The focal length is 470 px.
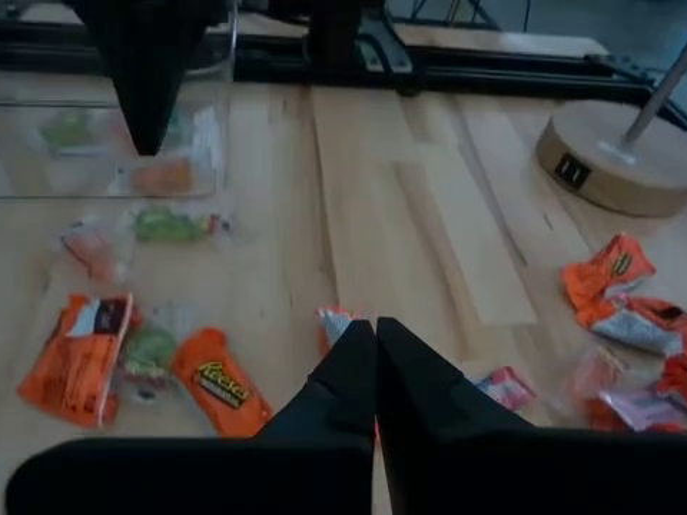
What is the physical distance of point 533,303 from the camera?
328mm

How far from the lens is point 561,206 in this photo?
408mm

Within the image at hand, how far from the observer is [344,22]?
1.515 ft

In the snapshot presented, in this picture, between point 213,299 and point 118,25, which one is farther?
point 213,299

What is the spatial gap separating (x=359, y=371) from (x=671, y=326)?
299mm

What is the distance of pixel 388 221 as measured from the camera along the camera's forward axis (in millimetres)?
366

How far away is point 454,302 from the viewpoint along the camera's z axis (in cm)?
31.9

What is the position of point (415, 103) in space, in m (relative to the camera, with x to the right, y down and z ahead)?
(0.076, -0.163, 0.497)

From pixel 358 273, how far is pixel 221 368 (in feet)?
0.394

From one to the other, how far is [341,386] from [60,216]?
32.7cm

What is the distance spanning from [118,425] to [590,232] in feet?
1.213

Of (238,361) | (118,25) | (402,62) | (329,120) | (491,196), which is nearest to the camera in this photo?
(118,25)

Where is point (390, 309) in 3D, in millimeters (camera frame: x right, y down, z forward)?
(30, 34, 307)

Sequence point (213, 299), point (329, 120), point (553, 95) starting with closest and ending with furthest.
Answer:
point (213, 299) → point (329, 120) → point (553, 95)

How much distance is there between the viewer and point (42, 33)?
1.503ft

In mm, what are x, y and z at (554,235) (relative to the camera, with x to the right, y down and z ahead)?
(168, -18, 380)

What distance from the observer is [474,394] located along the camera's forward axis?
0.230ft

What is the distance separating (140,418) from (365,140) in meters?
0.306

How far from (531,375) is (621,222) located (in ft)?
0.641

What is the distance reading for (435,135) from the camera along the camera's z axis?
46.0cm

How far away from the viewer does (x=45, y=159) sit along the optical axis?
1.180 feet

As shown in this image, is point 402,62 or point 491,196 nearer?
point 491,196

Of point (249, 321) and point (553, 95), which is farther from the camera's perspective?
point (553, 95)
